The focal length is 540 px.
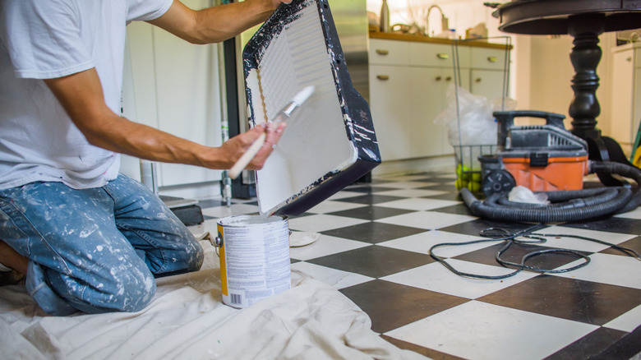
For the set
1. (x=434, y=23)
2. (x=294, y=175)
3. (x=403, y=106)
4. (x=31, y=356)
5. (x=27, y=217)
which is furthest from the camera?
(x=434, y=23)

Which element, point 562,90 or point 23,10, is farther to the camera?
point 562,90

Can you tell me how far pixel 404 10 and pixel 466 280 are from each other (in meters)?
3.68

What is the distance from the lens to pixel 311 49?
3.29 ft

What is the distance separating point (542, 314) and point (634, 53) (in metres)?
3.85

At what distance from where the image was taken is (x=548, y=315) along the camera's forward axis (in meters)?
0.90

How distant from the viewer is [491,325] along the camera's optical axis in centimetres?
86

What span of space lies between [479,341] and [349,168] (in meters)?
0.33

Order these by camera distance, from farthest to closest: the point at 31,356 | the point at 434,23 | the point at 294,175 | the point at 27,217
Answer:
1. the point at 434,23
2. the point at 294,175
3. the point at 27,217
4. the point at 31,356

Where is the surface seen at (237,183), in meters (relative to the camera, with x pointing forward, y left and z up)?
(2.53, 0.39, -0.02)

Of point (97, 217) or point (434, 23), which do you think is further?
point (434, 23)

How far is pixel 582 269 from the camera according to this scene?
117cm

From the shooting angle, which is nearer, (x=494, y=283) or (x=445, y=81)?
(x=494, y=283)

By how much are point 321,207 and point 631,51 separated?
3.16 meters

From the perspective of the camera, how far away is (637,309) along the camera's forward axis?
0.91 m

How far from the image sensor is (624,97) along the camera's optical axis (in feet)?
13.9

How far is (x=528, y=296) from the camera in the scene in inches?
39.3

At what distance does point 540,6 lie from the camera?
80.8 inches

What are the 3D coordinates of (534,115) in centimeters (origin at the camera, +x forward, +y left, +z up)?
(213, -84, 25)

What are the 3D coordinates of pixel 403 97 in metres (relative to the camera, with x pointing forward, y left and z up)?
(3.39, -0.52, 0.52)

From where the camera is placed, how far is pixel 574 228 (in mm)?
1596

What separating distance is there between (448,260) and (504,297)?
0.29 m

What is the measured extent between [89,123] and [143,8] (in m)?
0.39
